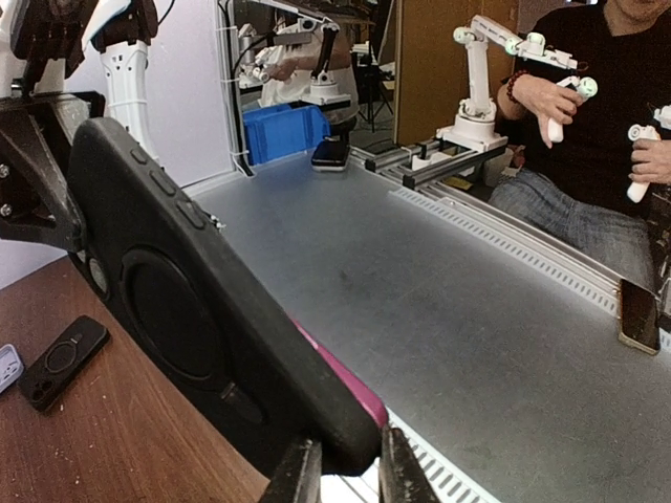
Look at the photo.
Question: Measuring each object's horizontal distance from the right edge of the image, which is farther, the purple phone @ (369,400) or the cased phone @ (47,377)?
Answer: The cased phone

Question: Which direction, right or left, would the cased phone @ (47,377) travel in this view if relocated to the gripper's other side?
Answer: Right

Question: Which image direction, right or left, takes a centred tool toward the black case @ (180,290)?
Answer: Left

